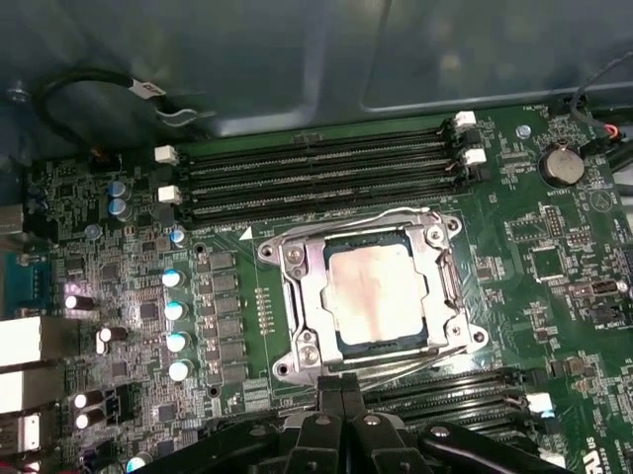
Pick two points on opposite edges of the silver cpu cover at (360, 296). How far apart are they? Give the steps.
Real size ≈ 8.3 cm
Endpoints: (286, 310), (458, 278)
Size in the image = √((458 − 286)² + (310 − 278)²) = 175 px
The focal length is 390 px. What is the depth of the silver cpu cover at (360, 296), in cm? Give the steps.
Distance from the camera = focal length × real size / size in the image = 390 × 8.3 / 175 = 18.5 cm
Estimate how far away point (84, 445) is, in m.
0.167
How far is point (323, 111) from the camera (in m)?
0.197
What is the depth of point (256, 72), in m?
0.163
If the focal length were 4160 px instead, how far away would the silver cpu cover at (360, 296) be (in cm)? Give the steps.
Distance from the camera = focal length × real size / size in the image = 4160 × 8.3 / 175 = 197.3 cm
